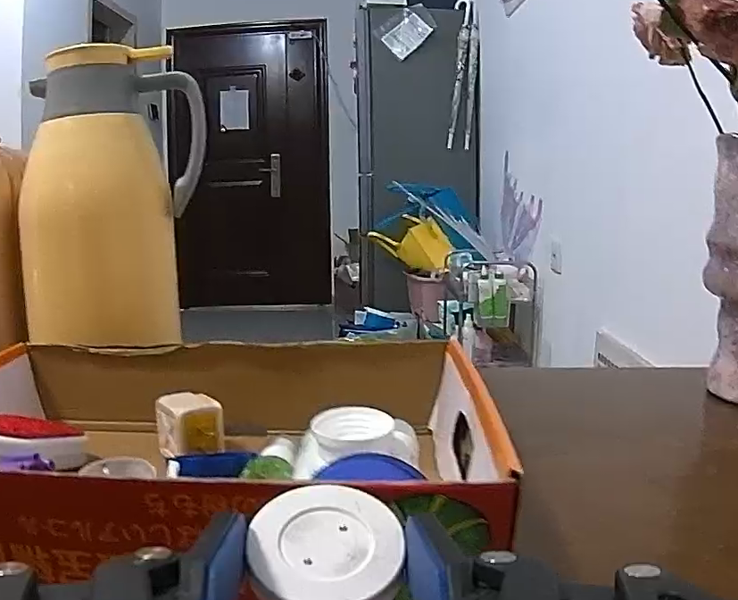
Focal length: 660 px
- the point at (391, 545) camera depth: 0.14 metres.
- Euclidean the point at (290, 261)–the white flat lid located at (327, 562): 4.75 metres.
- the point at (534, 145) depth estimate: 2.13 metres.
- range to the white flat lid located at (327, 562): 0.14 metres.
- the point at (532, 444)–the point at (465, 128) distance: 2.77 metres.
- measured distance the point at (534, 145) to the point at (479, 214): 0.97 metres.
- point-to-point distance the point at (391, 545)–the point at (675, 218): 1.20 metres.
